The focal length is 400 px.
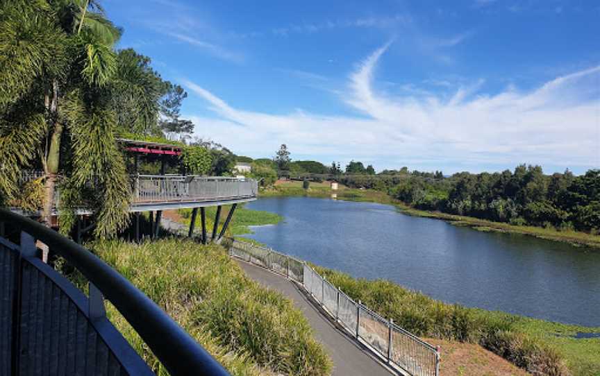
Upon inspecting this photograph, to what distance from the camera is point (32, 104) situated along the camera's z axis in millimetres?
9602

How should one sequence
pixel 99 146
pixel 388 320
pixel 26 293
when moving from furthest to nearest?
pixel 388 320, pixel 99 146, pixel 26 293

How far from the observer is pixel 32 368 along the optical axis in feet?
6.54

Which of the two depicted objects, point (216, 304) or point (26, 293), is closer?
point (26, 293)

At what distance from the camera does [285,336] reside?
8.78 meters

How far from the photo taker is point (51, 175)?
10.9m

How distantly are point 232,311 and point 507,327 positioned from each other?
38.5 feet

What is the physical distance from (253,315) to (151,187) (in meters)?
7.53

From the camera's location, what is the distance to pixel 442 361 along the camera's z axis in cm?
1266

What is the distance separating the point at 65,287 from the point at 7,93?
8.80 metres

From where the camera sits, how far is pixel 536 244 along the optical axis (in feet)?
163

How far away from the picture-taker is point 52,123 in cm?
1072

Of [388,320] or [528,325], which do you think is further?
[528,325]

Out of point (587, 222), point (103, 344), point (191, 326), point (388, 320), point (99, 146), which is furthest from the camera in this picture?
point (587, 222)

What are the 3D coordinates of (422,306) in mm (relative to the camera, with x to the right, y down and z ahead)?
(4994, 4853, 16188)

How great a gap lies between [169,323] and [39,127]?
414 inches

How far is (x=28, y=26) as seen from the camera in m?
8.79

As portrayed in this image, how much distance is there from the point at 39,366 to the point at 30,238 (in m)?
0.65

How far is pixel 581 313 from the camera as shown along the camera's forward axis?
77.4ft

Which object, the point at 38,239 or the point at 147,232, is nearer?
the point at 38,239

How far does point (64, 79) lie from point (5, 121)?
1916 millimetres

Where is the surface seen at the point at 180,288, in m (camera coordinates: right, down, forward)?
(-2.81, 2.37, 9.38)

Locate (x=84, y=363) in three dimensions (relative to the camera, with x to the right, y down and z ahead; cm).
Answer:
(-84, 68, 154)
